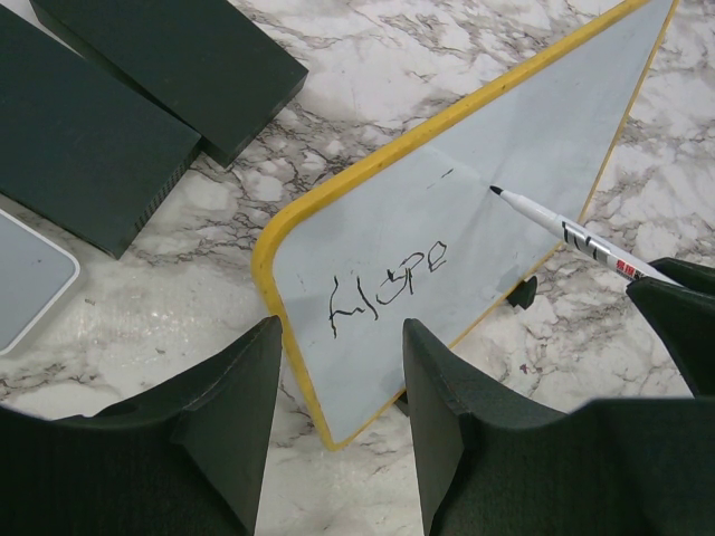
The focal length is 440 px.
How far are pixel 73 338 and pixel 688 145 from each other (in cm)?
67.1

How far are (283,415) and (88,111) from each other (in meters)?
0.237

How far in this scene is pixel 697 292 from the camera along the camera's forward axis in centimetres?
18.7

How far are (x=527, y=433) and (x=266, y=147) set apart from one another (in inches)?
12.96

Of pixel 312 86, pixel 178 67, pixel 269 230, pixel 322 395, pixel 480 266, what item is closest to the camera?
pixel 269 230

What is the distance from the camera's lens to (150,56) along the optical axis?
297 mm

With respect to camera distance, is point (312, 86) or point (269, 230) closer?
point (269, 230)

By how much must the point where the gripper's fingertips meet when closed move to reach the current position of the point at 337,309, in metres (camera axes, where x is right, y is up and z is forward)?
(-0.003, 0.003, 0.040)

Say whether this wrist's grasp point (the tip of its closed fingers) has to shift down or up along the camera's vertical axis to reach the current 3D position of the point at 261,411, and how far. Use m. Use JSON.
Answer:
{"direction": "down", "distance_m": 0.019}

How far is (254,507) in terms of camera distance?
113 millimetres

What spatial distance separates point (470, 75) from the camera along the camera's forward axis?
42.9cm

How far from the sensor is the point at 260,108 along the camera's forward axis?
321 millimetres

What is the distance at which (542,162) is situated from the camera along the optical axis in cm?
25.5

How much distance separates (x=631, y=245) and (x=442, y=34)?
29.5 cm

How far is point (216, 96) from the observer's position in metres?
0.310

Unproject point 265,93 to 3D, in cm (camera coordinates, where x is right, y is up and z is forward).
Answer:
(-7.1, 13.4, 32.4)

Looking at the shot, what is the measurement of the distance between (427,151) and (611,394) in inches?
14.32

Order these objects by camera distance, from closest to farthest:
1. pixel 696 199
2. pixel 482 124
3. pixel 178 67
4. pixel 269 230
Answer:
pixel 269 230, pixel 482 124, pixel 178 67, pixel 696 199

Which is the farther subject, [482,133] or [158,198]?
[158,198]

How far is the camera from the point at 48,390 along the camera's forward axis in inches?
10.22

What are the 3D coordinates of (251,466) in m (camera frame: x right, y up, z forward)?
(-0.027, -0.048, 0.109)

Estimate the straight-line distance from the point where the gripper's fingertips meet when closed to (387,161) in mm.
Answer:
61

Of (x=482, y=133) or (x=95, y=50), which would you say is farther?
(x=95, y=50)

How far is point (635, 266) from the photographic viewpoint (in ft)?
0.640

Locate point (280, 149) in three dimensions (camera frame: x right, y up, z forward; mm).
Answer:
(-63, 98, 343)

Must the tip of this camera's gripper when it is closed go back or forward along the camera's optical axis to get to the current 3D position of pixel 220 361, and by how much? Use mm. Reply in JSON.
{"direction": "back", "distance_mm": 45}

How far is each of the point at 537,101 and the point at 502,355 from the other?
23.3cm
